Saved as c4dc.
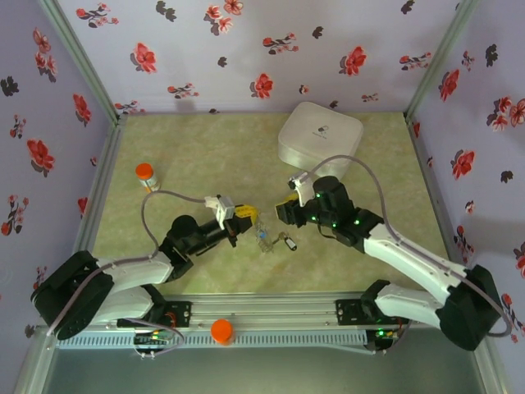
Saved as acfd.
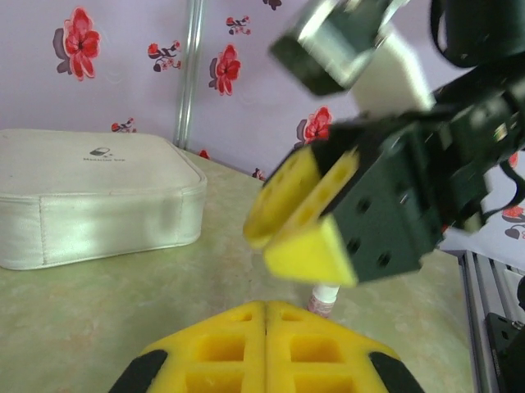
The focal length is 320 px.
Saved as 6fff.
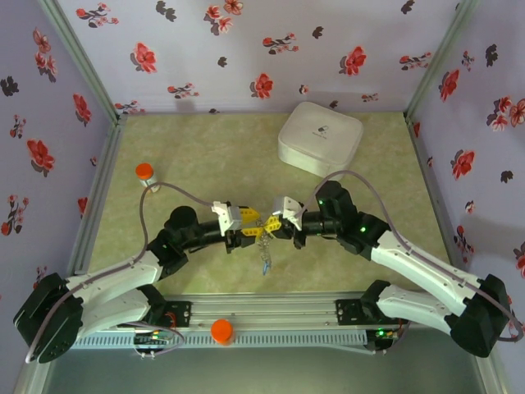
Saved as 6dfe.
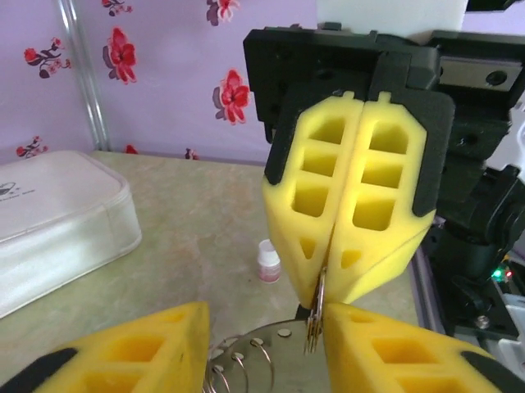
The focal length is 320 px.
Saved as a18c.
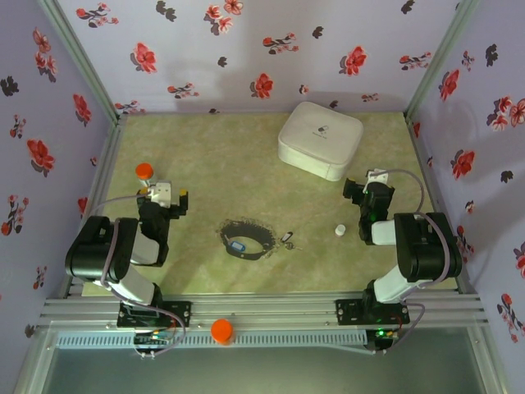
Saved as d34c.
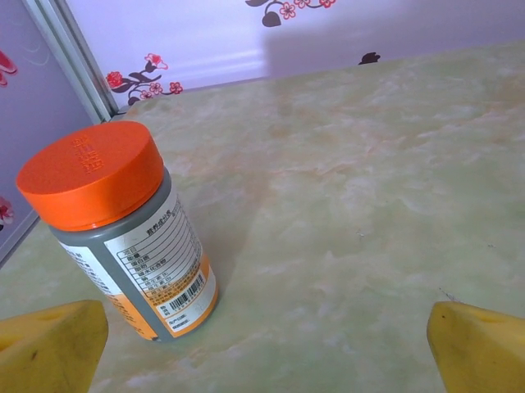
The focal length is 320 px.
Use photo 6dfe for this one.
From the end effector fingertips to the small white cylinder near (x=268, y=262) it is 29.6 cm.
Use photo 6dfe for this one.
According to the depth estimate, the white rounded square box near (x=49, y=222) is 37.0 cm from the camera.
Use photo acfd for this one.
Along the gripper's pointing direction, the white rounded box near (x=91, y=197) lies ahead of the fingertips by 23.9 cm.
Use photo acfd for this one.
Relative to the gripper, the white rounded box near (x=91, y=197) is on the left.
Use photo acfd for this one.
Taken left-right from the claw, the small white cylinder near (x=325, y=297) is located 6.7 cm to the right.
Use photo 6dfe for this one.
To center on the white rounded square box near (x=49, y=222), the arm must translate left.
